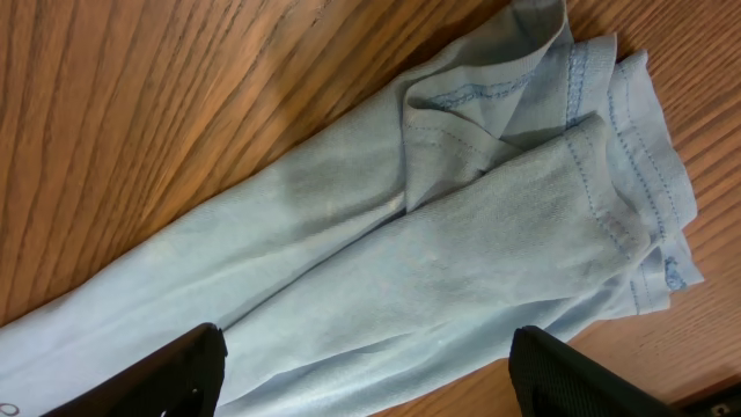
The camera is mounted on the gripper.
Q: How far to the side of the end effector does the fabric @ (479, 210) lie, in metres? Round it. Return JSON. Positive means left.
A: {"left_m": -0.05}
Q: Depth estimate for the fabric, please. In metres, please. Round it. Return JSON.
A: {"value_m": 0.17}
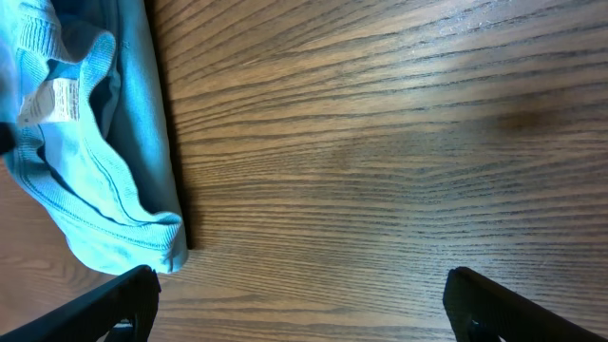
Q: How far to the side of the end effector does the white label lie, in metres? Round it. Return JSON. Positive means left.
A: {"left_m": 0.15}
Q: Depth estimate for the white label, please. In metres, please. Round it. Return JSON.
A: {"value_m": 0.19}
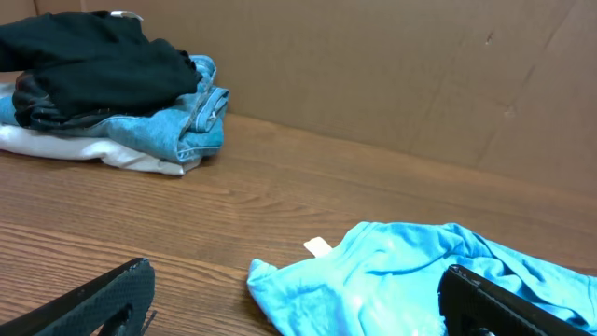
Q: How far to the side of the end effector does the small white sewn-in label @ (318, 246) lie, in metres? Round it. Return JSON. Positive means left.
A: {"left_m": -0.02}
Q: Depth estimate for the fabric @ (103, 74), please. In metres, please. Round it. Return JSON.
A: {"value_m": 0.35}
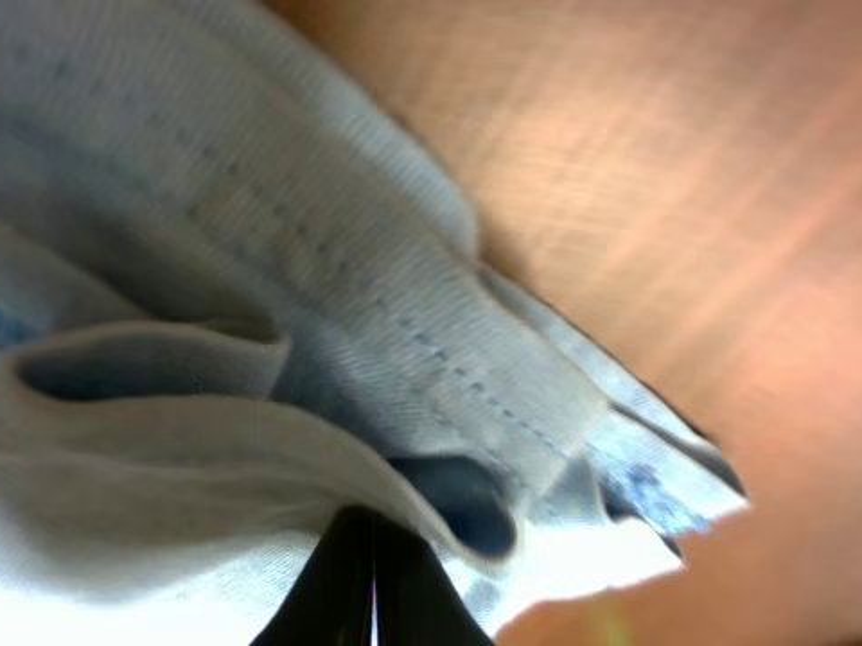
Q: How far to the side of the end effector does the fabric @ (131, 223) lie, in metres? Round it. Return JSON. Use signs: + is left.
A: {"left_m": 0.03}
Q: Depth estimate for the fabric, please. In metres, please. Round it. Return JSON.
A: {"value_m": 0.07}
